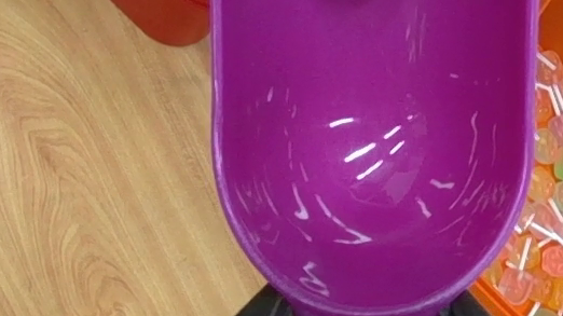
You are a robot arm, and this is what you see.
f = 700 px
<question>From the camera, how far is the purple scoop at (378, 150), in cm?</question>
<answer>About 12.9 centimetres</answer>
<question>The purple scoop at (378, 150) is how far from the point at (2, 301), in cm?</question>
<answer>About 22.6 centimetres</answer>
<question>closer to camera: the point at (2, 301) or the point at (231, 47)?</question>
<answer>The point at (231, 47)</answer>
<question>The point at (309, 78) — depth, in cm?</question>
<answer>About 13.1 centimetres</answer>
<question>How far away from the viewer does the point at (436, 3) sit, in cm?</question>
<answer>About 12.8 centimetres</answer>
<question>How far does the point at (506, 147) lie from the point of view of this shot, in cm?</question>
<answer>About 11.9 centimetres</answer>
